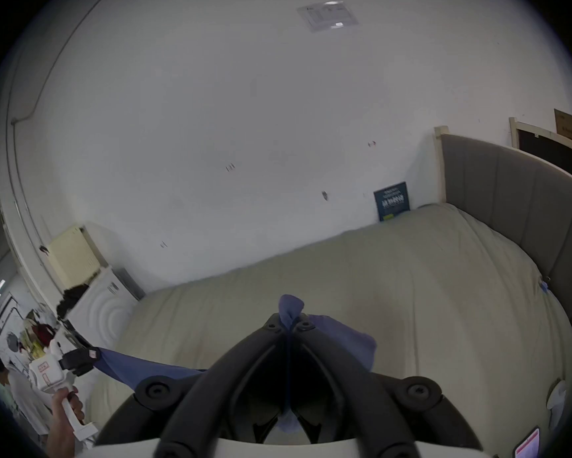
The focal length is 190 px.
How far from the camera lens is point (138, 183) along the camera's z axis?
2.677ft

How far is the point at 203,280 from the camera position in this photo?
981 mm

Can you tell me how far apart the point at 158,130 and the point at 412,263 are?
1183 millimetres

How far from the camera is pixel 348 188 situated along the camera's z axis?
0.795 metres

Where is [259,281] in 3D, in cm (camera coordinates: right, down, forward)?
(-11.5, 22.2, 77.7)

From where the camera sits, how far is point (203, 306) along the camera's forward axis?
0.758m

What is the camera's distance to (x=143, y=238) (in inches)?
38.92

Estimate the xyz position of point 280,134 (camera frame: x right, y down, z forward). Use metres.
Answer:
(-0.025, -0.383, 0.704)

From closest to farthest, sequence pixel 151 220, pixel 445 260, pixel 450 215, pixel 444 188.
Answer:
pixel 445 260
pixel 450 215
pixel 444 188
pixel 151 220

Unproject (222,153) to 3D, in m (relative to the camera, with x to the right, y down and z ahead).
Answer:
(-0.276, -0.330, 0.746)

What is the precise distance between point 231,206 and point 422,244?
2.662 ft

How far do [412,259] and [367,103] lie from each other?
62.8 centimetres

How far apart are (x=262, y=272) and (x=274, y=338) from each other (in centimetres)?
76.9

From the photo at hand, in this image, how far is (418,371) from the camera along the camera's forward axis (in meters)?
0.248

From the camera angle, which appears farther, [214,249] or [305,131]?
[214,249]

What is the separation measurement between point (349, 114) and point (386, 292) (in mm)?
672

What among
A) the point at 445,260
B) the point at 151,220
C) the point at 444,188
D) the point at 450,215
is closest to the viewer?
the point at 445,260

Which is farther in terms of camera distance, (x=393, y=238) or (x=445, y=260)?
(x=393, y=238)

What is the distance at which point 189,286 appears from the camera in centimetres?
98.3

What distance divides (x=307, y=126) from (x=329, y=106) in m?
0.123

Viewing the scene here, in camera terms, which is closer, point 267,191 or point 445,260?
point 445,260

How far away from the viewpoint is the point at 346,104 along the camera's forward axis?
630 millimetres

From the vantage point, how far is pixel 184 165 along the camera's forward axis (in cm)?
77.4
